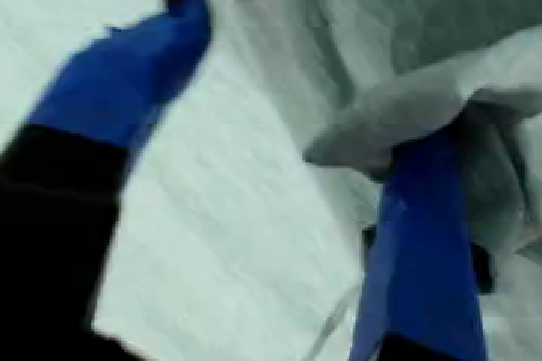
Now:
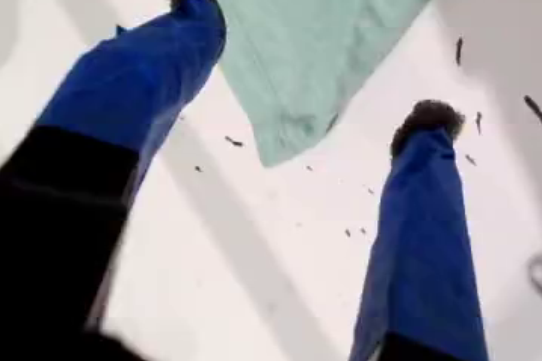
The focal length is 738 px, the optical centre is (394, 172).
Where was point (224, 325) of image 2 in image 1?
out of view
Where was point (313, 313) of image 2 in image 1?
out of view
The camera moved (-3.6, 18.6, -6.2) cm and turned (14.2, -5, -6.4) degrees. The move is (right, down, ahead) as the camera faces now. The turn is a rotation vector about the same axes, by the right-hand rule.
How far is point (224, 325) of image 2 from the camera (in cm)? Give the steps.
Match in image 1: out of view, so can't triangulate
Depth ≈ 40.1 cm
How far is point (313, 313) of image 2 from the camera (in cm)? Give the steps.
Match in image 1: out of view, so can't triangulate
Depth ≈ 36.9 cm
